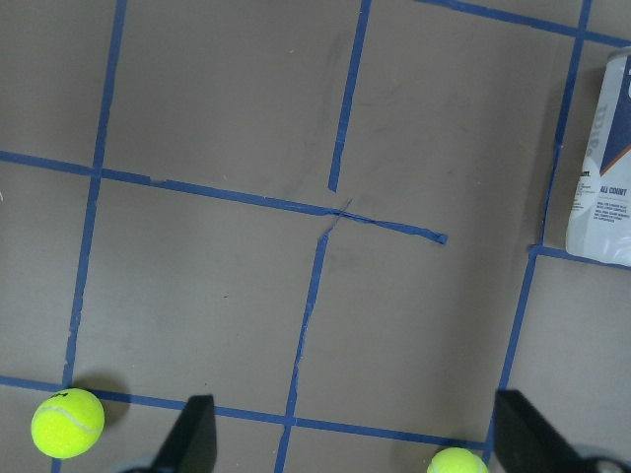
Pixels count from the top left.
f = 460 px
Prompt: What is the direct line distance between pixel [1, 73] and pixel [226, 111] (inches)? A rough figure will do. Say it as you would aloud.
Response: Nine inches

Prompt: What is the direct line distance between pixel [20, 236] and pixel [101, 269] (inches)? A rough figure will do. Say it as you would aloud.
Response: Three inches

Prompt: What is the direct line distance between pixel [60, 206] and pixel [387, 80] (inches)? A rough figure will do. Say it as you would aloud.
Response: Fourteen inches

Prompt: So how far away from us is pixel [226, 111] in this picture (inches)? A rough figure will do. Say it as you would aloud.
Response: Nineteen inches

